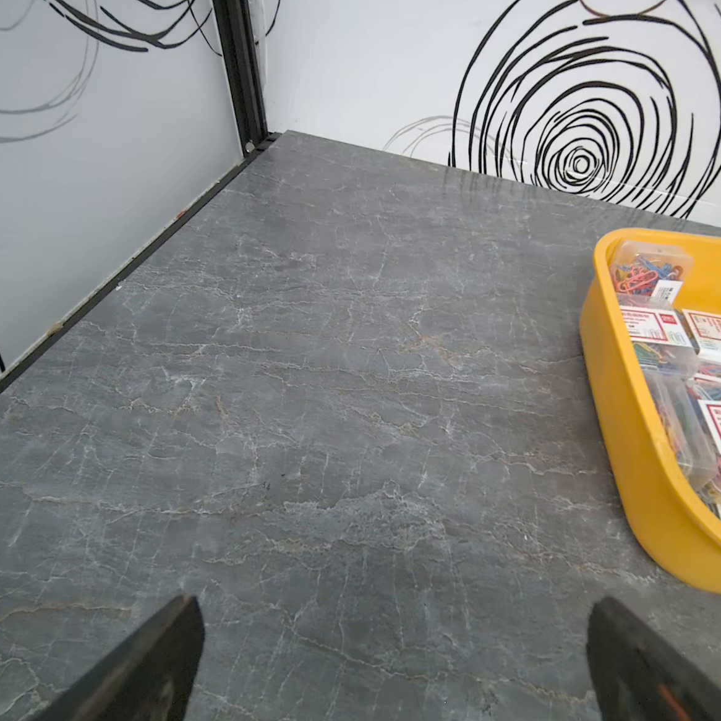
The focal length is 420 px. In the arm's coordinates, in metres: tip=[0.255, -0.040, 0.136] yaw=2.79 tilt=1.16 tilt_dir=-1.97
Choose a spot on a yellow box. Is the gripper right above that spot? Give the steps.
Yellow box: pixel (689, 536)
Going straight down, the gripper lands at: (367, 676)
Error right in the picture: about 0.149 m
Error up in the picture: about 0.047 m
Picture right, in the arm's axes = (cos(yaw), sin(yaw)) = (cos(2.79), sin(2.79)) = (-0.939, 0.344)
Picture up, in the arm's axes = (-sin(yaw), cos(yaw)) = (-0.344, -0.939)
Move = error right * picture right + error up * picture up = 0.149 * (-0.939, 0.344) + 0.047 * (-0.344, -0.939) = (-0.156, 0.007) m
Goal = tip + move = (0.255, -0.040) + (-0.156, 0.007) = (0.099, -0.033) m
Distance to move = sqrt((-0.156)^2 + 0.007^2) = 0.156 m
Lined up (within 0.02 m)? 0.156 >= 0.02, so no
